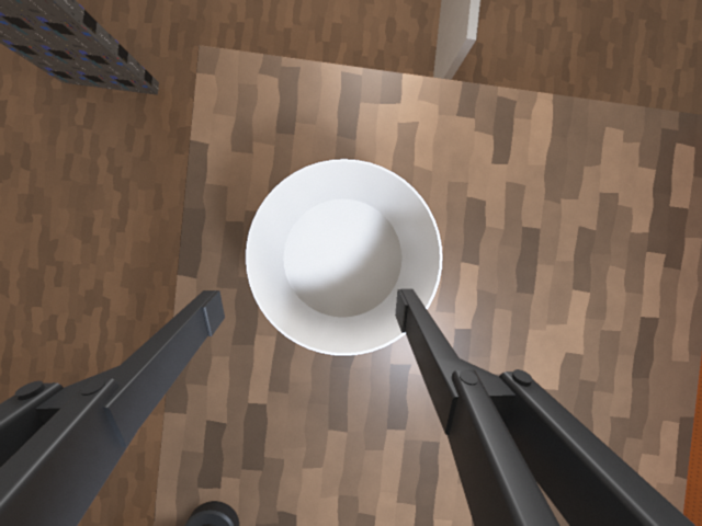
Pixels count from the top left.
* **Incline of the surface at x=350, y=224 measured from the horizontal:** 0°
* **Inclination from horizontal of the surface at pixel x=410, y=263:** 86°
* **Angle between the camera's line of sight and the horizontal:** 87°
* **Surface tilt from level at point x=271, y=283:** 87°
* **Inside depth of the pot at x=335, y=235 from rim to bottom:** 15.3 cm
